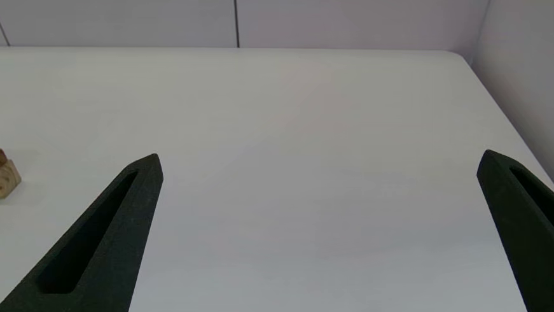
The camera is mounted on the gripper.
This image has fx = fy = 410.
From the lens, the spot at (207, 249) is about 35 cm away.
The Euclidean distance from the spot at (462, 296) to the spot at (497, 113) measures 31 cm.
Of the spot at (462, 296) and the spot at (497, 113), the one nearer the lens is the spot at (462, 296).
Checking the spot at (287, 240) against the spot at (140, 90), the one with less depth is the spot at (287, 240).
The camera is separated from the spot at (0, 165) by 40 cm.
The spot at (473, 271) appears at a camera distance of 33 cm.
